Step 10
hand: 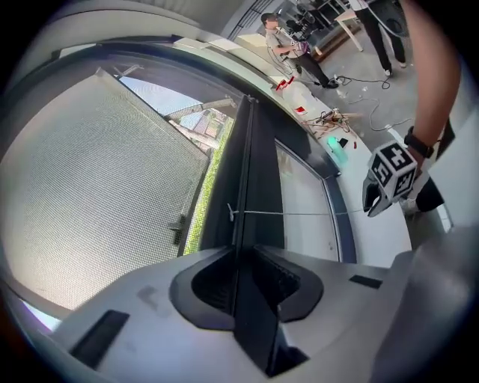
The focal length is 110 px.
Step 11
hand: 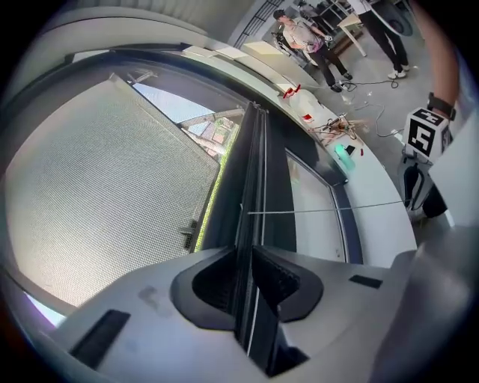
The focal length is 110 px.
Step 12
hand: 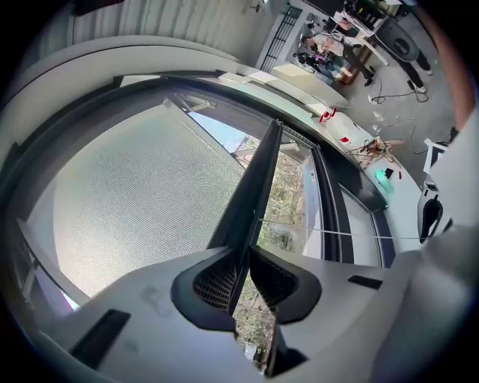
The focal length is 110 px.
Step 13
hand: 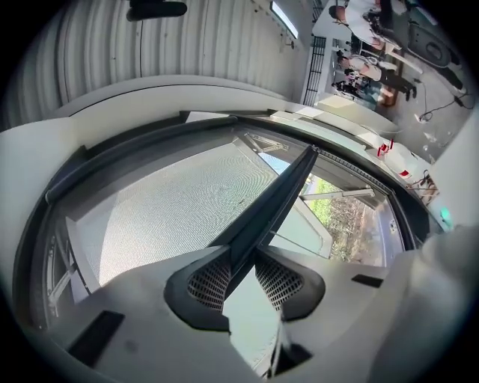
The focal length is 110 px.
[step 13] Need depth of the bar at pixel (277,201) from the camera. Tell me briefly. It's 14.6 cm away.
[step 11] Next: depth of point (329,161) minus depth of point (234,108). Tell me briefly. Depth difference is 12.6 cm.
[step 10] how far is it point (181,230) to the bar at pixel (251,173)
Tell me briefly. Just about 38.6 cm.
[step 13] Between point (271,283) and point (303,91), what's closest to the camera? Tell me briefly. Point (271,283) is the nearer one.
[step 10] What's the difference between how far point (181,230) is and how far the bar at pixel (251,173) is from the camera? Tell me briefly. 24.2 cm farther.
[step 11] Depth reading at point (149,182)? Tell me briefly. Roughly 34.7 cm from the viewpoint.
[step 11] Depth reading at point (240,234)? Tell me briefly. About 11.4 cm.
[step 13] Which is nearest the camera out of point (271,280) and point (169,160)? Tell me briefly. Point (271,280) is closer to the camera.
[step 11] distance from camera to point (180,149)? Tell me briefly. It's 48.0 cm away.
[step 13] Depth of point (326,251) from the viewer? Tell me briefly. Estimated at 43.6 cm.
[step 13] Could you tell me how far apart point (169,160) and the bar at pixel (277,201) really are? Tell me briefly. Looks like 41.3 cm.
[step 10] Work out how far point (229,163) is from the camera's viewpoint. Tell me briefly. I'd estimate 14.4 cm.
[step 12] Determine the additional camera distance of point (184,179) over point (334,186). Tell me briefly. Around 16.2 cm deeper.
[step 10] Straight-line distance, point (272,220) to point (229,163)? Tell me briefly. It's about 9.2 cm.
